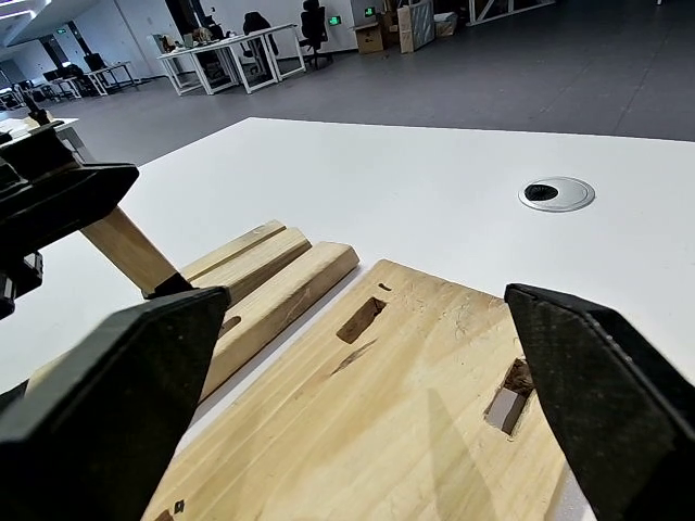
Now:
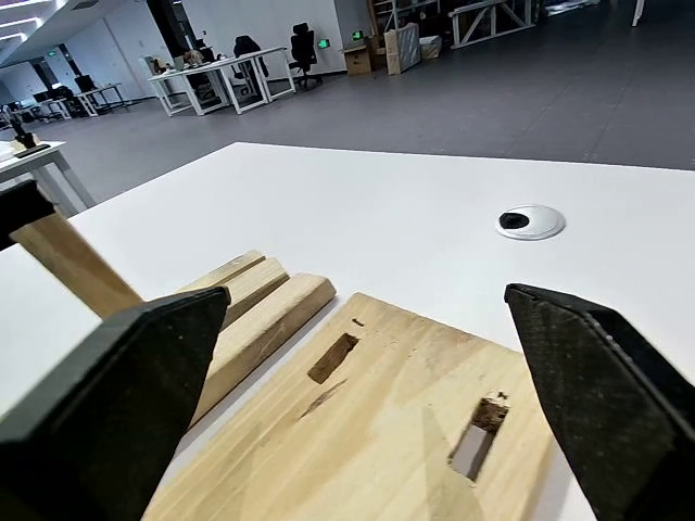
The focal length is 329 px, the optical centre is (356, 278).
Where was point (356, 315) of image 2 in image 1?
[383, 280]
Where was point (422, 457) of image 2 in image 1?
[457, 411]
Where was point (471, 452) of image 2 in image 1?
[504, 411]
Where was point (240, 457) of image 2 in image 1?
[274, 409]
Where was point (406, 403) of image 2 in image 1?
[438, 361]
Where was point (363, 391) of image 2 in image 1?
[394, 350]
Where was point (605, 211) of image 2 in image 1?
[636, 183]
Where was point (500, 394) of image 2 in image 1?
hidden
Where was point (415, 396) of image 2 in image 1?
[447, 356]
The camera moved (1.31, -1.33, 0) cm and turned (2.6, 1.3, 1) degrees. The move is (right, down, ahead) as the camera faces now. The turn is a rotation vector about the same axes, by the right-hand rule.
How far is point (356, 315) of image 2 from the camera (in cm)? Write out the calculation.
Same point in image 1: (383, 280)
Lens distortion: small
Corrected for the turn = (383, 280) rotated by (-2.6, -1.3, -1) degrees = (376, 295)
Shift in x = 376 − 356 = 20 px
Pixels from centre = 376 − 356 = 20 px
Depth = (focal length × move right − pixels from centre × move ahead) / shift = (329 × 1.31 − 20 × 0) / 20 = (430.99 − 0) / 20 = 430.99 / 20 = 21.5 cm
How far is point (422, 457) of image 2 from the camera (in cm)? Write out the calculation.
Same point in image 1: (457, 411)
Lens distortion: small
Corrected for the turn = (457, 411) rotated by (-2.6, -1.3, -1) degrees = (453, 426)
Shift in x = 453 − 422 = 31 px
Pixels from centre = 453 − 356 = 97 px
Depth = (focal length × move right − pixels from centre × move ahead) / shift = (329 × 1.31 − 97 × 0) / 31 = (430.99 − 0) / 31 = 430.99 / 31 = 13.9 cm
